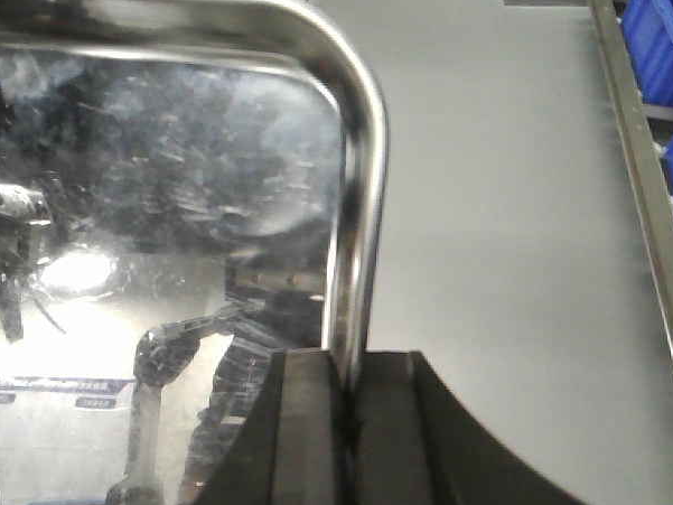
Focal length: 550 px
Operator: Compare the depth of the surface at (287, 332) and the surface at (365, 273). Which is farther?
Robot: Of the pair the surface at (287, 332) and the surface at (365, 273), the one farther out is the surface at (287, 332).
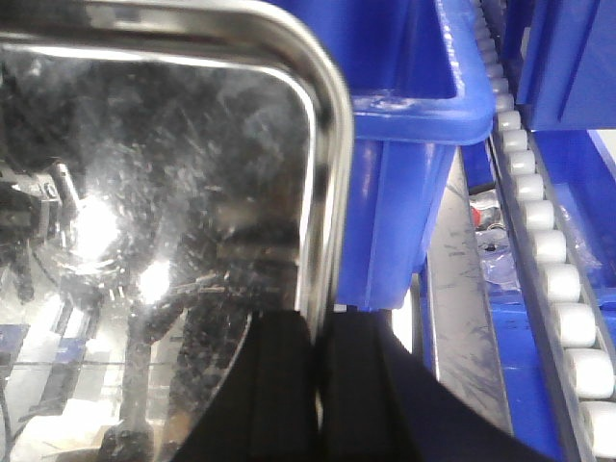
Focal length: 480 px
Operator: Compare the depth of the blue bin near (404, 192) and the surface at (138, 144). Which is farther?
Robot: Of the pair the blue bin near (404, 192) and the surface at (138, 144), the one farther out is the blue bin near (404, 192).
